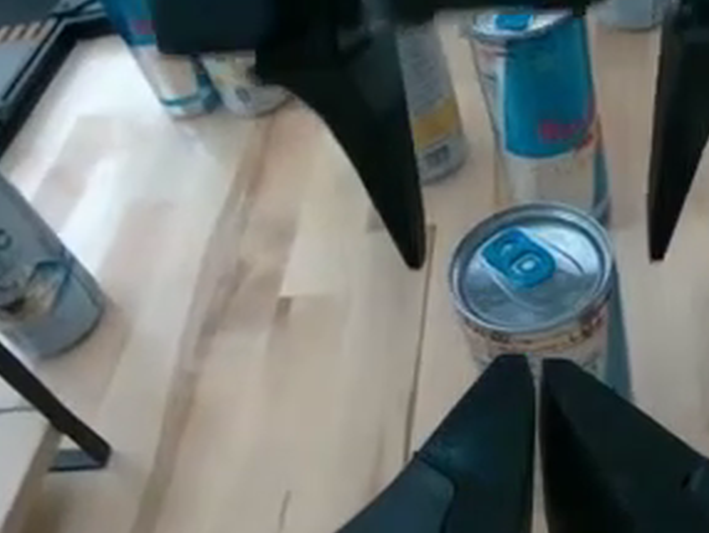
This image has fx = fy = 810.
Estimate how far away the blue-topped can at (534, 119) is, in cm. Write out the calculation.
Physical size ~ 4.7 cm
Edges: (495, 125), (596, 110)
Apparent size = sqrt((596 - 495)**2 + (125 - 110)**2) = 102 px
Depth = focal length * physical size / apparent size = 810 * 4.7 / 102 = 37.3 cm
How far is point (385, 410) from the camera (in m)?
0.384
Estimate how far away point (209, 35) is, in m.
0.206
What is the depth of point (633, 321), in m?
0.386
